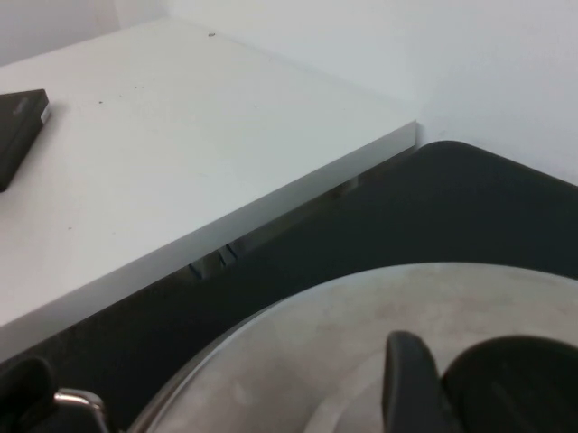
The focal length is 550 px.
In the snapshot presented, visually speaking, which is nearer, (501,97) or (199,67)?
(501,97)

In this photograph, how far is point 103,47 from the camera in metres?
0.933

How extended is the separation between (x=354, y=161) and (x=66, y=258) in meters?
0.318

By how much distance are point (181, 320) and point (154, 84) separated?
477mm

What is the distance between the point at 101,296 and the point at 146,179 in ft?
0.513

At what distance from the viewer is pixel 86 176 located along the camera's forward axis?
60.3 centimetres

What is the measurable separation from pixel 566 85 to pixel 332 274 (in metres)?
0.262

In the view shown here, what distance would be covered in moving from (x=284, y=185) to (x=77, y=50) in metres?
0.570

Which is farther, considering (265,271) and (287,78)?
(287,78)

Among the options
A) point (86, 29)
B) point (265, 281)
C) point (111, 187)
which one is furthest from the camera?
point (86, 29)

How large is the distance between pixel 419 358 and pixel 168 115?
0.648 metres

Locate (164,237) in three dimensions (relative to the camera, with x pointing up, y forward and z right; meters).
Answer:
(-0.009, 0.505, -0.113)

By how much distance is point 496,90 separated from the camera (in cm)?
53.3

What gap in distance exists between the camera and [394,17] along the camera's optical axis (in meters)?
0.589

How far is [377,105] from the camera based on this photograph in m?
0.675

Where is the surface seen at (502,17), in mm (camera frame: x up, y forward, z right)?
(187, 491, 191)

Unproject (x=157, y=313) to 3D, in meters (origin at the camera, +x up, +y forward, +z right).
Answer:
(-0.066, 0.423, -0.100)

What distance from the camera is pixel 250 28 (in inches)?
32.30

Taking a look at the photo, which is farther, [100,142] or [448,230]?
[100,142]

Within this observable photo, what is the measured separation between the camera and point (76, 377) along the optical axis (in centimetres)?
38.2

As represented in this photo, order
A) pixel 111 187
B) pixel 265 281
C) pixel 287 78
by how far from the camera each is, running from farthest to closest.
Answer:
1. pixel 287 78
2. pixel 111 187
3. pixel 265 281

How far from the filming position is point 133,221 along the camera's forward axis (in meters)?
0.528

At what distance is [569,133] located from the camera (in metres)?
0.495
